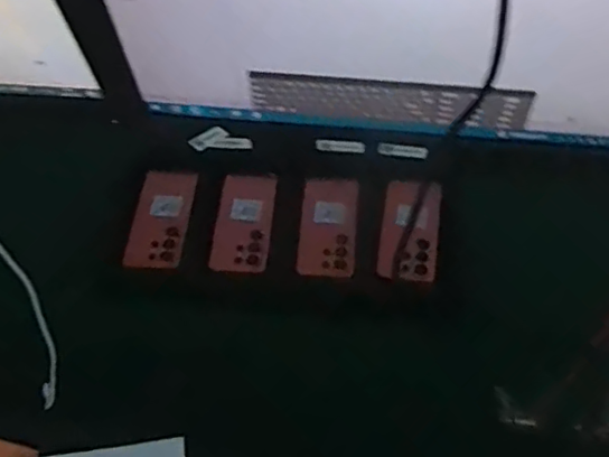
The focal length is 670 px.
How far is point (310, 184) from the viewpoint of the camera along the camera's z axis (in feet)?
3.110

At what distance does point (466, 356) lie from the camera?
0.810 m

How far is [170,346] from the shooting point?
91.2cm

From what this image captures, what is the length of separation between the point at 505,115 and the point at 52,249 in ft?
2.147

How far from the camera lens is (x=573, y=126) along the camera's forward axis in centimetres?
39.4

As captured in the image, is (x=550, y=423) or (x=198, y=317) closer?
(x=550, y=423)

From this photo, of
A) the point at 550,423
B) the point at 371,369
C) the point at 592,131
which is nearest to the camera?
the point at 592,131

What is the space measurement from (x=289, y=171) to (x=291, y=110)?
1.766ft

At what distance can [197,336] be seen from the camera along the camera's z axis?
0.918 meters

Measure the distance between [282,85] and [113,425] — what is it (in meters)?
0.645

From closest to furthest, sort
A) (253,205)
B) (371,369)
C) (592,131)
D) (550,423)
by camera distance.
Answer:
(592,131) < (550,423) < (371,369) < (253,205)

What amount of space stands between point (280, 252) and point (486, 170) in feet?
1.008

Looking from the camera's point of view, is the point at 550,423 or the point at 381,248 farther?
the point at 381,248

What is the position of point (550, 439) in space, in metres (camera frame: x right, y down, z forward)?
(0.275, 0.236, 0.734)

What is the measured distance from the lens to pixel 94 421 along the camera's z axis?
0.881 m

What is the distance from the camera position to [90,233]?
890mm

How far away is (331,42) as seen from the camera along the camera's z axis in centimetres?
36.7

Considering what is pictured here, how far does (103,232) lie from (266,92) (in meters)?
0.560

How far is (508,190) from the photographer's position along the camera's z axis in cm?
88.9

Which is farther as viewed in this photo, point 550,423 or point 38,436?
point 38,436

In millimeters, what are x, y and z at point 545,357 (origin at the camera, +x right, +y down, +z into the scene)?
(287, 154, 783)

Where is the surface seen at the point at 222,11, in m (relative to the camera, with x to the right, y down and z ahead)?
(-0.044, -0.116, 0.359)

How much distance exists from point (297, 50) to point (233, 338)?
2.030 feet
